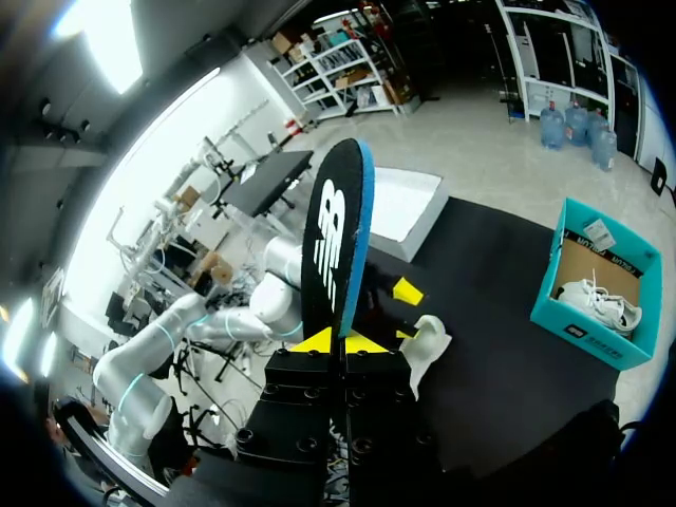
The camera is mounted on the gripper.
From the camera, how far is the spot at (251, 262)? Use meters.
2.583 meters

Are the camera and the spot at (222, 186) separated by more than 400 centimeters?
No

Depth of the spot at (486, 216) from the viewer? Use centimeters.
59.9 centimeters

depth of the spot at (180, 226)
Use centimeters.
332.8 centimeters

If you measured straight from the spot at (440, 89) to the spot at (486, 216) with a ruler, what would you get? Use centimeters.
375.9 centimeters

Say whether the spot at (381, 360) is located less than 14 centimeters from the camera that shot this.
Yes

